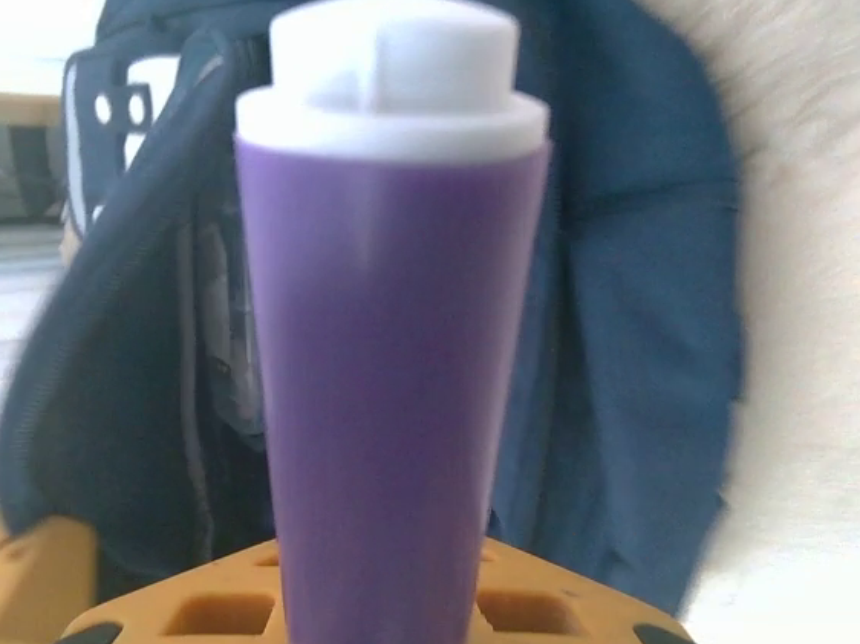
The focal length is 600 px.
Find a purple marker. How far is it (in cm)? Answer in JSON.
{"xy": [392, 152], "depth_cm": 3.8}
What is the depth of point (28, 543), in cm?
16.8
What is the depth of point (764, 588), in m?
0.188
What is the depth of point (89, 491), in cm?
18.7
